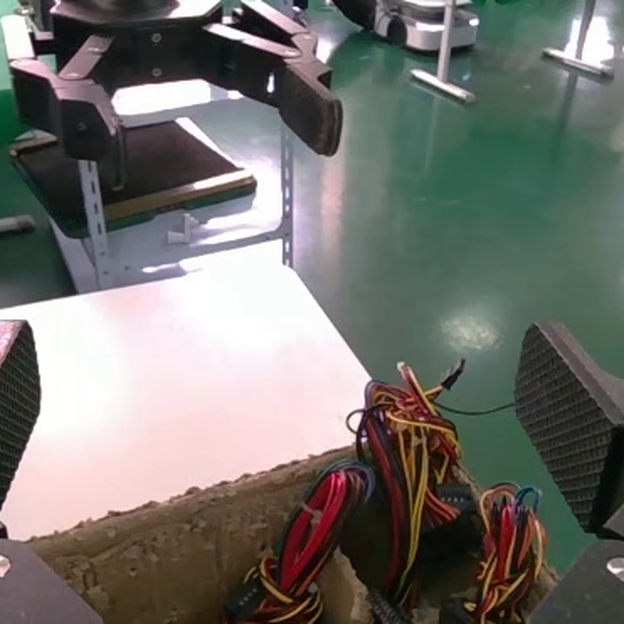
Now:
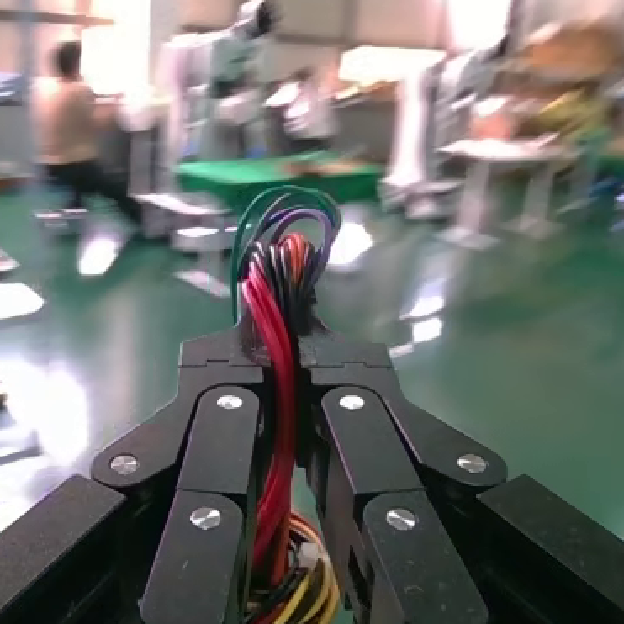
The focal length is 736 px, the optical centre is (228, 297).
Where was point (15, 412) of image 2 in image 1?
[255, 198]
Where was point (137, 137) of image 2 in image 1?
out of view
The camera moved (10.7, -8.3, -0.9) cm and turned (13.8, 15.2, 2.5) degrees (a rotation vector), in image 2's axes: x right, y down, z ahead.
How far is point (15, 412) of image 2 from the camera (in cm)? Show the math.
In image 1: (255, 198)
Lens distortion: small
Corrected for the turn = (255, 198) rotated by (-13.8, -15.2, -2.5) degrees = (56, 380)
Disparity in x = 56 - 15 = 41 px
Pixels from centre = 56 - 228 = -172 px
Depth = (focal length * move right - pixels from centre * move ahead) / disparity = (736 * 10.7 - (-172) * (-0.9)) / 41 = (7875.2 - 154.8) / 41 = 7720.4 / 41 = 188.3 cm
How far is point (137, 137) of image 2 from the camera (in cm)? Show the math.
In image 1: out of view, so can't triangulate
Estimated depth ~ 499.5 cm
